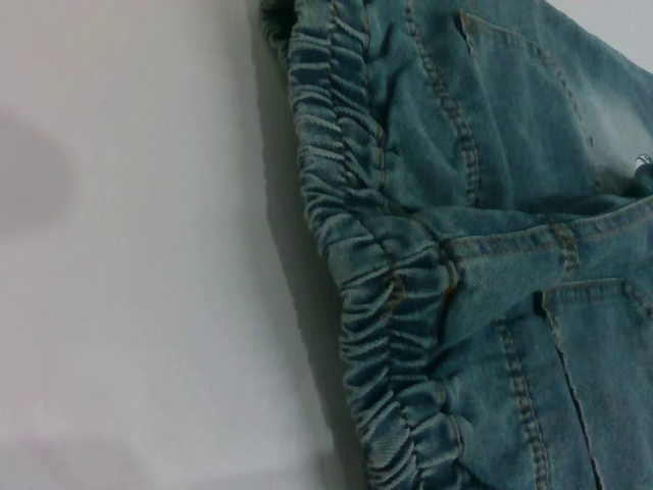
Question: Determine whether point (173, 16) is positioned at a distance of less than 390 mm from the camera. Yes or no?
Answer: Yes

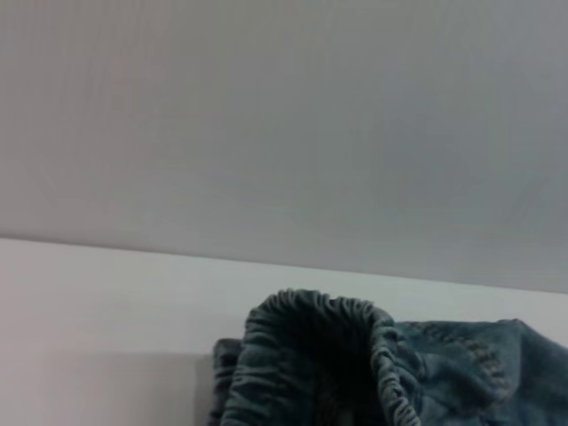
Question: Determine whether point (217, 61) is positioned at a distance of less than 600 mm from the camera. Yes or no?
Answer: Yes

